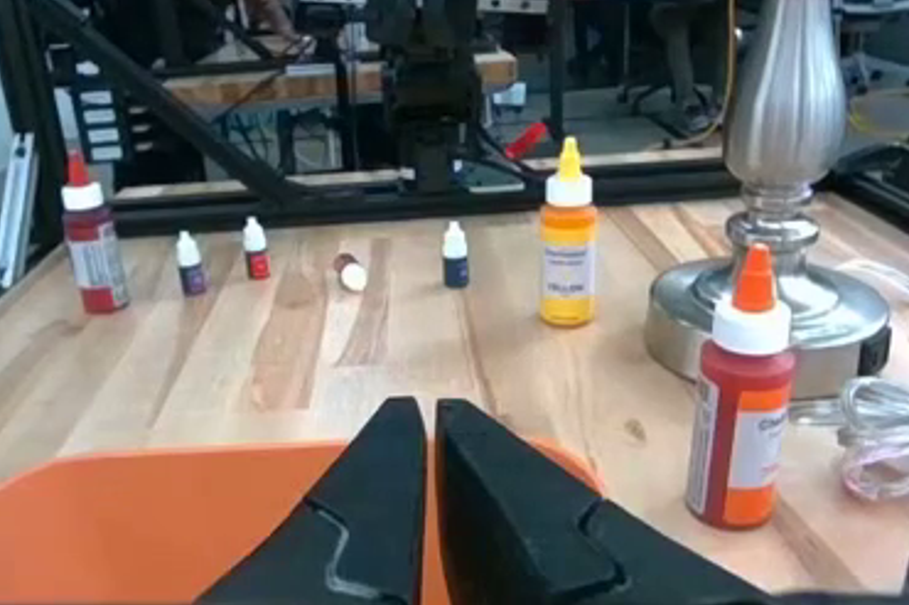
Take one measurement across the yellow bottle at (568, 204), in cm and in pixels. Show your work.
Physical size: about 11.8 cm
Endpoints: (568, 138), (568, 325)
Size in the image = 325 - 138 = 187 px
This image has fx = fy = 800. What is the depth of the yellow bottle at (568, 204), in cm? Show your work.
Distance = focal length * physical size / size in the image = 800 * 11.8 / 187 = 50.5 cm
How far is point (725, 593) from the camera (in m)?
0.060
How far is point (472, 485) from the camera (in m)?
0.085
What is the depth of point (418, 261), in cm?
65.0
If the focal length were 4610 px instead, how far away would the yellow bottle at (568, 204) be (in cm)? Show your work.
Distance = focal length * physical size / size in the image = 4610 * 11.8 / 187 = 290.9 cm
